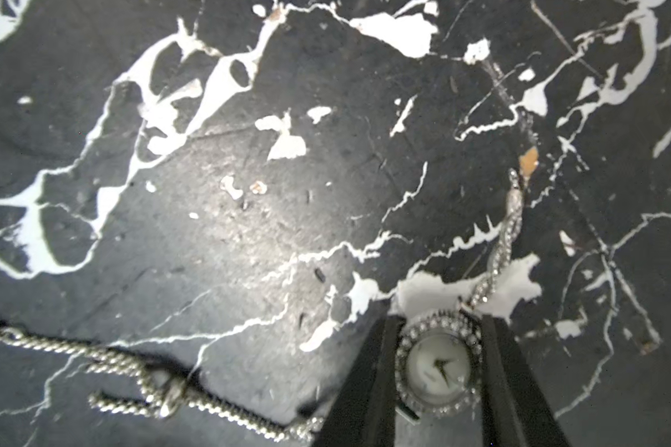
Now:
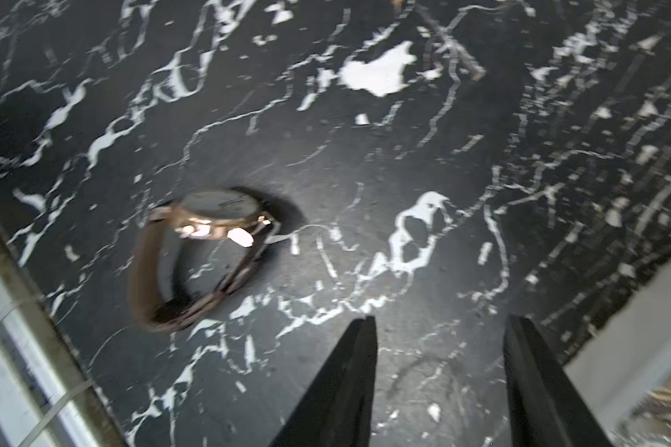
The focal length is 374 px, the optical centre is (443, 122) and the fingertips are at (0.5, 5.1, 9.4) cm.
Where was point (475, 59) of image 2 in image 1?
[649, 316]
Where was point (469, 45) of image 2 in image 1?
[643, 287]
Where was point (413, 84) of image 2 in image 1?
[531, 341]
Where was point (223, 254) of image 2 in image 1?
out of view
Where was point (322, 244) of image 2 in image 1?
out of view
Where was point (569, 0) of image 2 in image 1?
out of view
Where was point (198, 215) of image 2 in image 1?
out of view
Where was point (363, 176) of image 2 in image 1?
out of view
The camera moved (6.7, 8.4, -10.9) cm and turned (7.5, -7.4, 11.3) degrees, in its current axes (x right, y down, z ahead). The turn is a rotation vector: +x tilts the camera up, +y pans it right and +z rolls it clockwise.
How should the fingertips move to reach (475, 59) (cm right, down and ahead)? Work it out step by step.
Match in image 1: (649, 316)
Lens distortion: small
Without the rotation = (649, 316) rotated by (-7.5, 7.4, -11.3) degrees = (784, 347)
Shift in x = 784 - 475 = 309 px
Pixels from centre = 784 - 443 = 341 px
Depth = (focal length × move right - pixels from centre × move ahead) / shift = (374 × 6.7 - 341 × (-10.9)) / 309 = (2505.8 - (-3716.9)) / 309 = 6222.7 / 309 = 20.1 cm
Right of the camera ≈ 1.8 cm
Down from the camera ≈ -3.2 cm
Offset = (right, down, depth) - fingertips = (1.8, -3.2, 20.1) - (0.5, 5.1, 9.4) = (1.3, -8.3, 10.7) cm
Would closing now pinch that exact spot? no
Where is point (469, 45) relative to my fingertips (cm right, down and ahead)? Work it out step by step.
Match in image 1: (643, 287)
Lens distortion: small
Without the rotation = (643, 287) rotated by (-7.5, 7.4, -11.3) degrees = (766, 312)
Shift in x = 766 - 469 = 297 px
Pixels from centre = 766 - 443 = 323 px
Depth = (focal length × move right - pixels from centre × move ahead) / shift = (374 × 6.7 - 323 × (-10.9)) / 297 = (2505.8 - (-3520.7)) / 297 = 6026.5 / 297 = 20.3 cm
Right of the camera ≈ 1.4 cm
Down from the camera ≈ -3.9 cm
Offset = (right, down, depth) - fingertips = (1.4, -3.9, 20.3) - (0.5, 5.1, 9.4) = (0.9, -9.0, 10.9) cm
Would closing now pinch that exact spot? no
